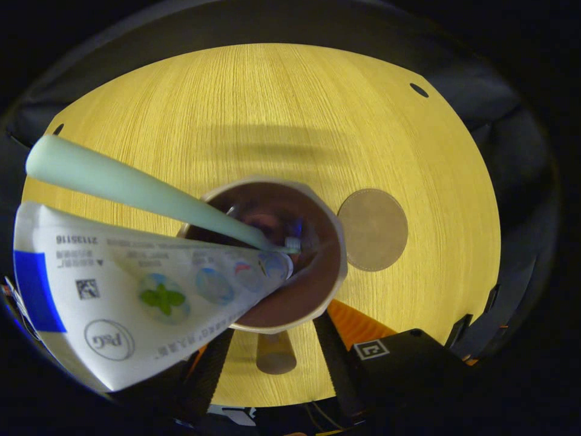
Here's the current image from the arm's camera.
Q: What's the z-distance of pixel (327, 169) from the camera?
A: 29.8 cm.
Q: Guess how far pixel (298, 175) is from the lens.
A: 29.1 cm.
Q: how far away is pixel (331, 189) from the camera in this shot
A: 29.5 cm.
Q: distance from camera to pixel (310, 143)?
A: 30.2 cm.
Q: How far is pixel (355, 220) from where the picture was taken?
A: 29.2 cm.
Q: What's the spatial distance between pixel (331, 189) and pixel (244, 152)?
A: 15.3 cm.
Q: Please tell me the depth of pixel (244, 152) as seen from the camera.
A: 28.6 cm.
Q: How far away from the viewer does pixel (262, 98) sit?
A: 31.1 cm.
